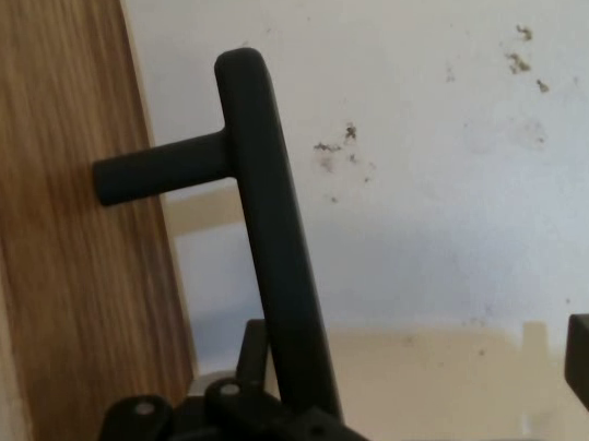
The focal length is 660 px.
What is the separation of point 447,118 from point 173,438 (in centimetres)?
16.3

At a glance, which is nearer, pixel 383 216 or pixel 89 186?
pixel 89 186

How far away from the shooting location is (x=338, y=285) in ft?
0.81

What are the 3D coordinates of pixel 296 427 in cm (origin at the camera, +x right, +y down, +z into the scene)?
(0.0, 3.5, 11.1)

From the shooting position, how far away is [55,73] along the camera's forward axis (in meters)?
0.20

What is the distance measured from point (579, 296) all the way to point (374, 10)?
0.13 meters

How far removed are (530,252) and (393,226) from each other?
0.158ft

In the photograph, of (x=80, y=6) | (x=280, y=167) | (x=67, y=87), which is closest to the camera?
(x=280, y=167)

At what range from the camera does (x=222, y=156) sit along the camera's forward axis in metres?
0.19

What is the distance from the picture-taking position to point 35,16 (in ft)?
0.63

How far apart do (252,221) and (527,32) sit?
0.13m

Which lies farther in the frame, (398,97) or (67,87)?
(398,97)

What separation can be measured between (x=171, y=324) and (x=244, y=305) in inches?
1.18

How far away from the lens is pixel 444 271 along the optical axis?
0.782ft

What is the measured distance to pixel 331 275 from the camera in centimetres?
24.6

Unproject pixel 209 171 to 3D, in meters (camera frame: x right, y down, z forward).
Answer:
(-0.024, -0.014, 0.188)

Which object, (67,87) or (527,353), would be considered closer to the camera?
(67,87)

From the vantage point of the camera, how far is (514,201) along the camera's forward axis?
0.772ft

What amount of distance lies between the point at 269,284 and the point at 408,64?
116 mm

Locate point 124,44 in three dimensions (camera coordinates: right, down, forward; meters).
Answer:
(-0.068, -0.070, 0.265)

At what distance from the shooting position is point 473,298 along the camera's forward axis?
235 mm

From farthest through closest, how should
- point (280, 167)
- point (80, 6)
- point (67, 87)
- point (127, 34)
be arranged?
point (127, 34) → point (80, 6) → point (67, 87) → point (280, 167)

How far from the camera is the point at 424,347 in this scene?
0.24m
